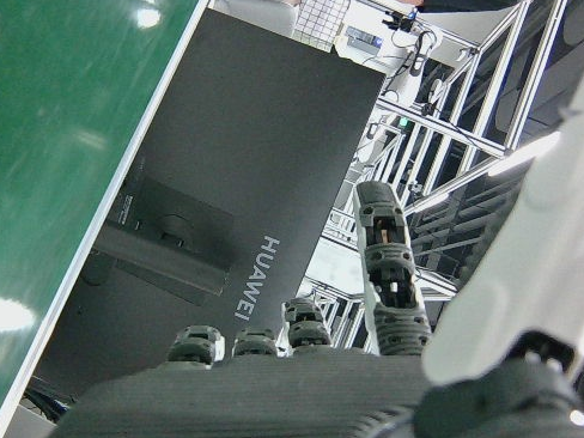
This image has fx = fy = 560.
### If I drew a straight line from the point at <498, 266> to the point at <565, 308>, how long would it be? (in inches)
0.4

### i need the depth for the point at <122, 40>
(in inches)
8.9

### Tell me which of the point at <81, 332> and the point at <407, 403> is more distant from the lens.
point at <81, 332>

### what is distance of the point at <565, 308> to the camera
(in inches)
2.7

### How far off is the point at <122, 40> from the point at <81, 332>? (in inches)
22.1

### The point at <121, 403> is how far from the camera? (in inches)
3.5

